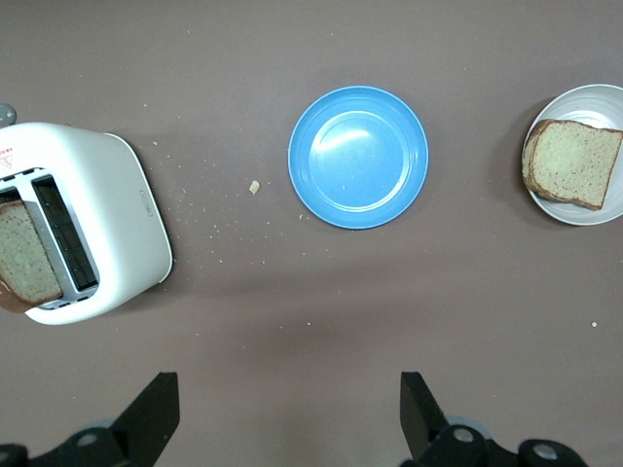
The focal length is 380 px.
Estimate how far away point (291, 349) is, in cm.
59.5
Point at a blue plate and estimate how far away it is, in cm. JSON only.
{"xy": [357, 156], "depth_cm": 54.4}
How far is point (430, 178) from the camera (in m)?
0.557
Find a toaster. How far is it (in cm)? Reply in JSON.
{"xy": [79, 179], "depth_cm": 40.2}
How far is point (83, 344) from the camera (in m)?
0.591
